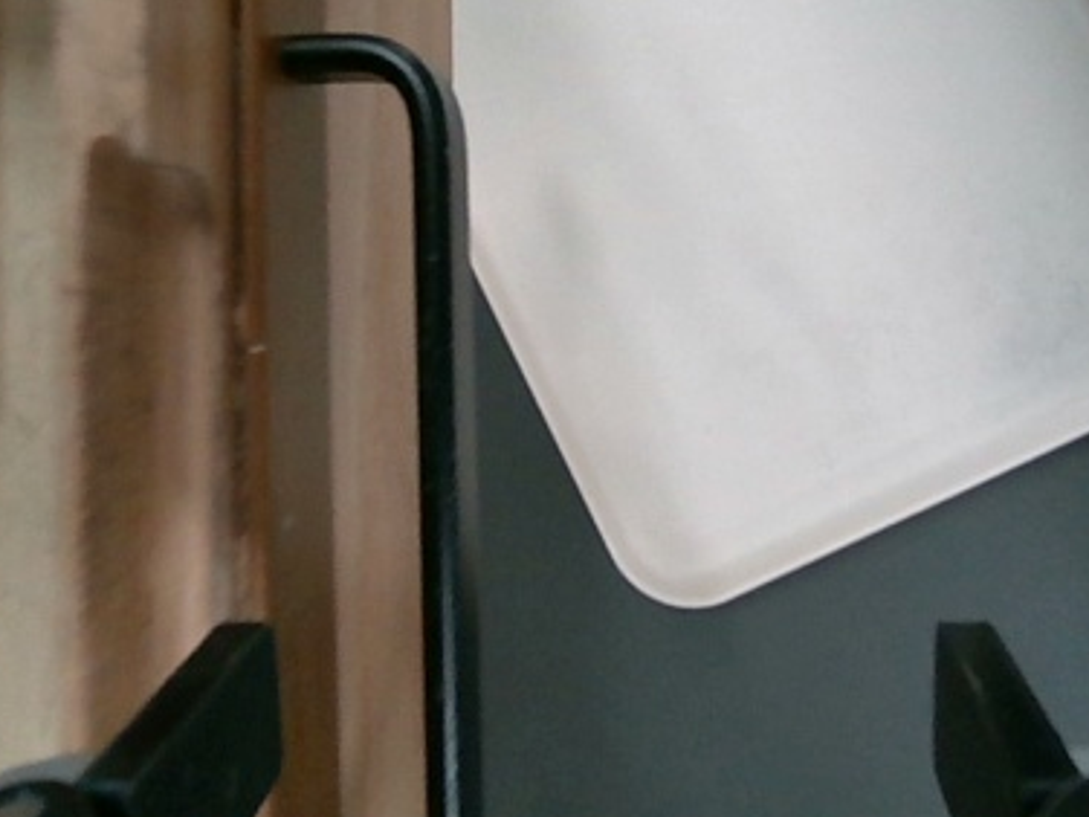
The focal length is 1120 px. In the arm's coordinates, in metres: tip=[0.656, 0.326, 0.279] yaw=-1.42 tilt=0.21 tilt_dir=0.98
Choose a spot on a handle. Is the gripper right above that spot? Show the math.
Handle: pixel (308, 56)
Spot straight below the gripper: (762, 401)
Gap right in the picture ≈ -0.050 m
Gap up in the picture ≈ 0.089 m
Picture right, in the arm's axes = (cos(yaw), sin(yaw)) = (cos(-1.42), sin(-1.42)) = (0.150, -0.989)
Picture up, in the arm's axes = (-sin(yaw), cos(yaw)) = (0.989, 0.150)
Move = gap right * picture right + gap up * picture up = -0.050 * (0.150, -0.989) + 0.089 * (0.989, 0.150) = (0.081, 0.063) m
Goal = tip + move = (0.656, 0.326) + (0.081, 0.063) = (0.737, 0.389) m
Length of the move = sqrt(0.081^2 + 0.063^2) = 0.103 m
Lined up (within 0.02 m)? 0.103 >= 0.02, so no
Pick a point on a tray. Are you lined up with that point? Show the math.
Tray: pixel (847, 212)
Spot straight below the gripper: (762, 401)
Gap right in the picture ≈ 0.035 m
Gap up in the picture ≈ 0.075 m
Picture right, in the arm's axes = (cos(yaw), sin(yaw)) = (cos(-1.42), sin(-1.42)) = (0.150, -0.989)
Picture up, in the arm's axes = (-sin(yaw), cos(yaw)) = (0.989, 0.150)
Move = gap right * picture right + gap up * picture up = 0.035 * (0.150, -0.989) + 0.075 * (0.989, 0.150) = (0.079, -0.023) m
Goal = tip + move = (0.656, 0.326) + (0.079, -0.023) = (0.735, 0.303) m
Length of the move = sqrt(0.079^2 + (-0.023)^2) = 0.082 m
Lined up (within 0.02 m)? 0.082 >= 0.02, so no
